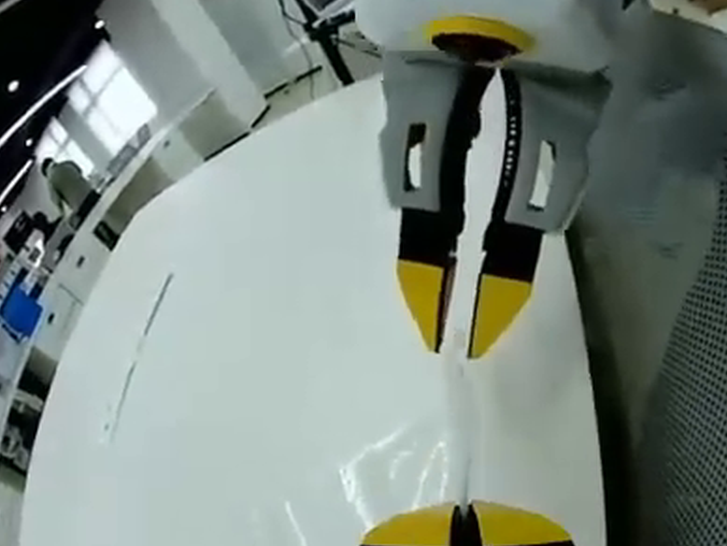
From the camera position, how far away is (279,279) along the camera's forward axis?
0.42 meters

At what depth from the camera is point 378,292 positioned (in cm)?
33.0

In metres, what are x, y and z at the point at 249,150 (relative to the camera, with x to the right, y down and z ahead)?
(-0.262, -0.271, 0.830)

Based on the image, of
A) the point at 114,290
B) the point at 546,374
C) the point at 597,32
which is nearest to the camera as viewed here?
the point at 597,32

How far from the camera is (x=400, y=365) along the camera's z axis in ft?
0.89

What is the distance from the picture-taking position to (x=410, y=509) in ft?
0.66

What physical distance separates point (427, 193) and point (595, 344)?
0.15 meters

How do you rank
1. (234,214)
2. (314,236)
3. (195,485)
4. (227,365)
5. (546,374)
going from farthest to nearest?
(234,214) → (314,236) → (227,365) → (195,485) → (546,374)

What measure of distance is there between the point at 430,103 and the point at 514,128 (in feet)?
0.11

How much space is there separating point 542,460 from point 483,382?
0.210ft

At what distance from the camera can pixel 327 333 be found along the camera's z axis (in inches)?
13.00

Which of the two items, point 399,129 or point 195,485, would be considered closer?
point 399,129

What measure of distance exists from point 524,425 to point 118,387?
1.902 ft

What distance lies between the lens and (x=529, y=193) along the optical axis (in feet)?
0.46

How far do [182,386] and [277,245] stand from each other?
0.20 m

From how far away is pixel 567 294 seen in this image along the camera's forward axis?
0.773 feet

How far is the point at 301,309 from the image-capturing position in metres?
0.37

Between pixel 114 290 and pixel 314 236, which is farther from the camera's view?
pixel 114 290

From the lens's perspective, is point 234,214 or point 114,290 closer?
point 234,214

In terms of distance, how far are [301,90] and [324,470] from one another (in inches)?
194.00

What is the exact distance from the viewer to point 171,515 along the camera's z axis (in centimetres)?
30.1

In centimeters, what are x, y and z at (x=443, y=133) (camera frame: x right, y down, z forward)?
(2.8, -5.3, 14.2)

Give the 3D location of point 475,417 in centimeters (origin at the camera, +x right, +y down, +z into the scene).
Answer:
(6.5, 8.7, 21.8)
